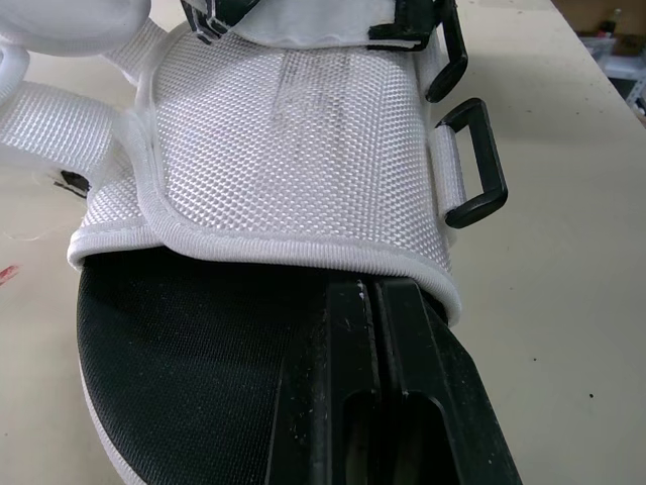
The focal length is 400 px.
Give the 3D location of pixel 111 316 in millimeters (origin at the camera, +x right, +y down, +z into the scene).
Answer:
(-58, 20, 106)

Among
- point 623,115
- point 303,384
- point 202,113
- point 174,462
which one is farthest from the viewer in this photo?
point 623,115

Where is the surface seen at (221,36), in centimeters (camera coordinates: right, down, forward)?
(-3.4, -6.8, 13.0)

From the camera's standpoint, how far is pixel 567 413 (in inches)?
4.48

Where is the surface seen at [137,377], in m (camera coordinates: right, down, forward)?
(-0.045, 0.032, 0.096)

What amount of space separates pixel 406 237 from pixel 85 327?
87mm

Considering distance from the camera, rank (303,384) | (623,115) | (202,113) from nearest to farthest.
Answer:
1. (303,384)
2. (202,113)
3. (623,115)

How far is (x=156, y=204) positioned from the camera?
0.337ft

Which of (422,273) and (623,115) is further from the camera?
(623,115)

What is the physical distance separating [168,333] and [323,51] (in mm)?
95

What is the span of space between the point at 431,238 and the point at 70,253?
0.100 meters

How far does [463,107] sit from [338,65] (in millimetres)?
40

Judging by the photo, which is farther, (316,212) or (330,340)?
(316,212)

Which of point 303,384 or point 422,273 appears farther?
point 422,273

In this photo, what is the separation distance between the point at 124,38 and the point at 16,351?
101mm

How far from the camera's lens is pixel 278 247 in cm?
8.7

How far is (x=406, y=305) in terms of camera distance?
0.070 meters

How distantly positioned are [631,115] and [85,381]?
27.8 cm

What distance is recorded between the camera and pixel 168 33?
139 millimetres

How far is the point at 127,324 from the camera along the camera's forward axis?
10.5 centimetres

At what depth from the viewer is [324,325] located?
6.9 cm

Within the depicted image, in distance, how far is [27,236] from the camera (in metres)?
0.130

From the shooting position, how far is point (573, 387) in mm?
119
